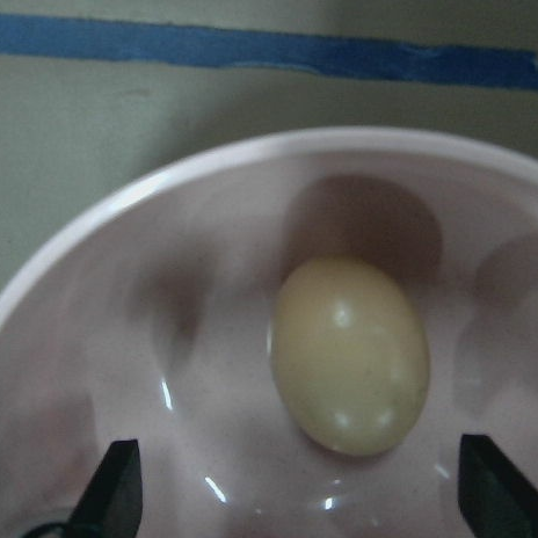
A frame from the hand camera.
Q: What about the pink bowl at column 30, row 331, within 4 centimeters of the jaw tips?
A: No
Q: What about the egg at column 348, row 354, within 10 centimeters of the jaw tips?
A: Yes
